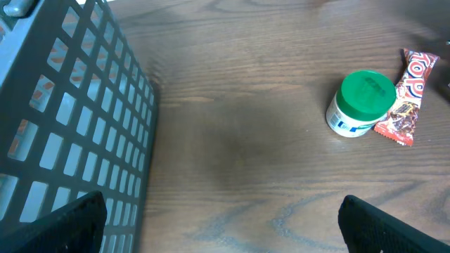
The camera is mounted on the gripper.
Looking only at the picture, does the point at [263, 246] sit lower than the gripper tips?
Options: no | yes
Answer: yes
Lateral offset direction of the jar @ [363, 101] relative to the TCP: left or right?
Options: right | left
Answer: right
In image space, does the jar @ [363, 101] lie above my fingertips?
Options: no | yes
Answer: yes
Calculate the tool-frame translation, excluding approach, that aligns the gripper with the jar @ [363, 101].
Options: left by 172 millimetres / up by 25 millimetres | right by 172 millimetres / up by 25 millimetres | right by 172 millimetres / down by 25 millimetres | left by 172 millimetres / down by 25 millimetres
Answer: right by 172 millimetres / down by 25 millimetres
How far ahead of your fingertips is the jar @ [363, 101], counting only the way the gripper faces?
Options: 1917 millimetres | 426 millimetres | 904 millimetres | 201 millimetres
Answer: 201 millimetres
